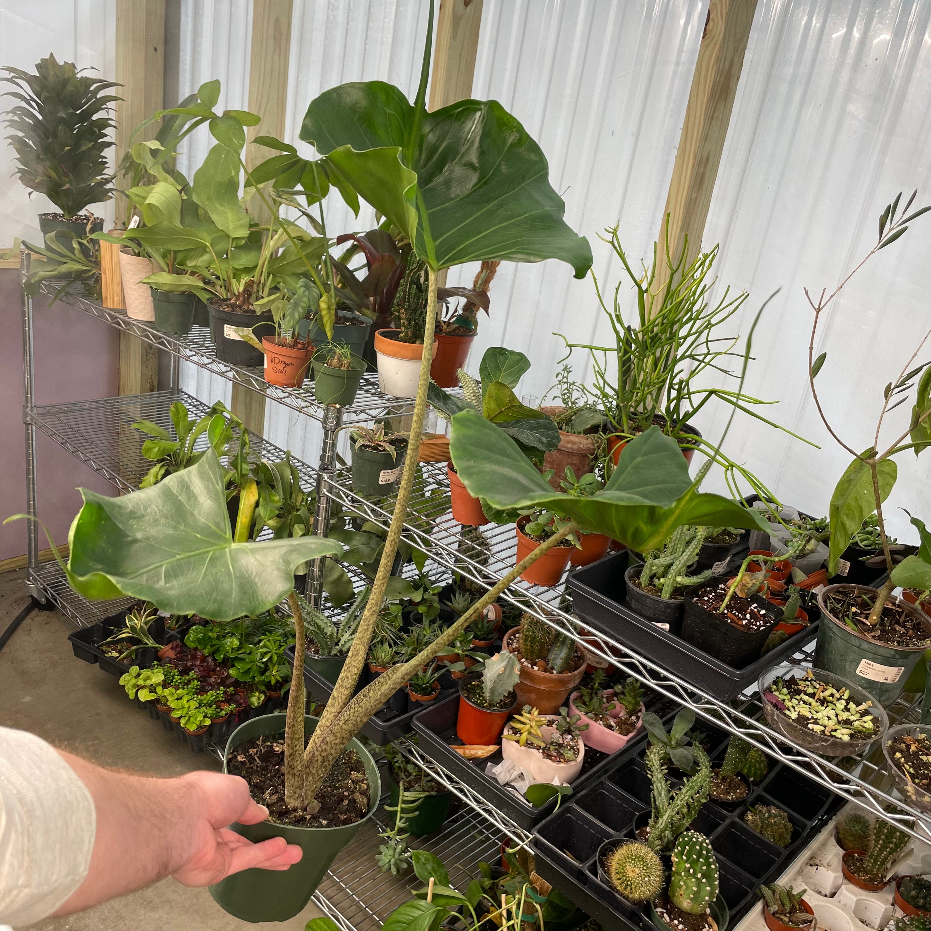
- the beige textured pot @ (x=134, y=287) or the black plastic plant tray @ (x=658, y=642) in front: the black plastic plant tray
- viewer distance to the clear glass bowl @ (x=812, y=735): 1.4 m
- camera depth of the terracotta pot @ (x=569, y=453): 1.8 m
